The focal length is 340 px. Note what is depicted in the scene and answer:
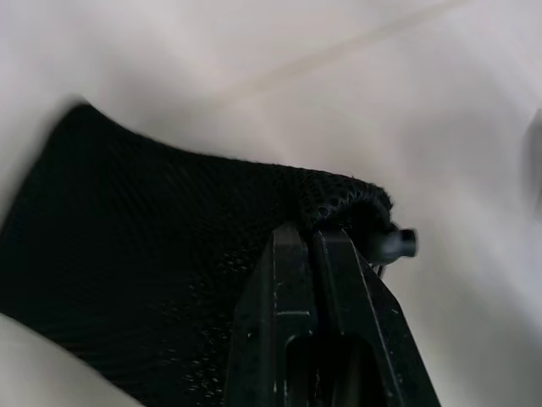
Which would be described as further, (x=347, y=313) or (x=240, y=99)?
(x=240, y=99)

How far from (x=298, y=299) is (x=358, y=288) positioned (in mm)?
12

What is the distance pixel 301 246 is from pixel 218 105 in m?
0.153

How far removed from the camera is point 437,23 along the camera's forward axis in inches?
11.42

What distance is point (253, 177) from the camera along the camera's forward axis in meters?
0.123

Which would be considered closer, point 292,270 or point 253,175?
point 292,270

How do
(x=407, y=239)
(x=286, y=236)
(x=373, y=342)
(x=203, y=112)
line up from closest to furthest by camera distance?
(x=373, y=342), (x=286, y=236), (x=407, y=239), (x=203, y=112)

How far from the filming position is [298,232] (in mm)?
83

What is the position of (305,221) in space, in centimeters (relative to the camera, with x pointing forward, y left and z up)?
(8.5, -0.9, -0.4)

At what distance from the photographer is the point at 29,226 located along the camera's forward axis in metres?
0.143

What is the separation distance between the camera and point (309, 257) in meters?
0.073

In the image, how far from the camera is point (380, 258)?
10.0 cm

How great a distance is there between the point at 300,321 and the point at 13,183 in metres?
0.161

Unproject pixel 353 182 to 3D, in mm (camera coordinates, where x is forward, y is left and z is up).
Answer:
(102, -25, 7)

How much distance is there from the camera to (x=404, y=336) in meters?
0.058

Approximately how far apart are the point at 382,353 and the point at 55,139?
168 millimetres

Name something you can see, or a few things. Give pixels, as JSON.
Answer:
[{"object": "black drawstring pouch", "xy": [144, 253]}, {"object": "cord stopper", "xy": [399, 244]}]

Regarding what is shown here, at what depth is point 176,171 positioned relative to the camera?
14.7 centimetres
